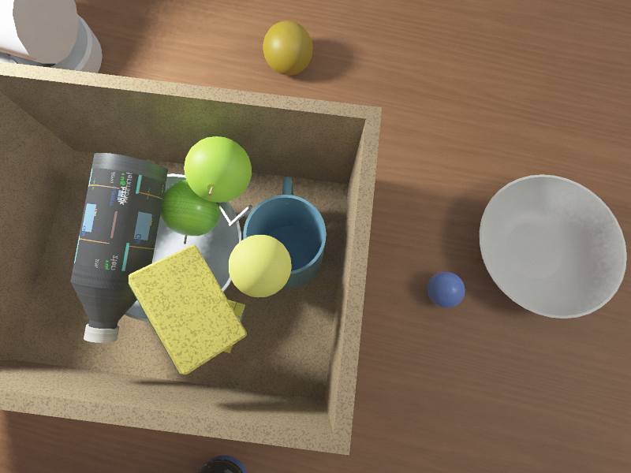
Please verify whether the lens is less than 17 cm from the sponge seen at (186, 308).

nope

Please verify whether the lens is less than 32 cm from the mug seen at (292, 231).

nope

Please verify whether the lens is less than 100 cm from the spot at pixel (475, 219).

yep

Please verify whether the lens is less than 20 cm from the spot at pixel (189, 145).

nope

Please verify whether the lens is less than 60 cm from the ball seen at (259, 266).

yep

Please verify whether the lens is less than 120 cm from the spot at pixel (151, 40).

yep

